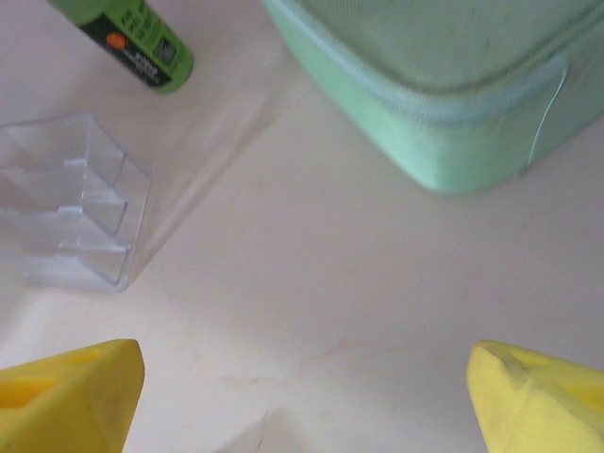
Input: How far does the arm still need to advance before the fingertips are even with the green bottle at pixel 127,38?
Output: approx. 23.6 centimeters
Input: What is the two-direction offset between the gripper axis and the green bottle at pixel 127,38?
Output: left by 13.2 centimeters, up by 7.5 centimeters
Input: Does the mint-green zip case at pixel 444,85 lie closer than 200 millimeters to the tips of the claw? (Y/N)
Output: Y
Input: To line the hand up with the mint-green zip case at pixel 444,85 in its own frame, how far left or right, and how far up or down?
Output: right by 5.2 centimeters, up by 5.7 centimeters
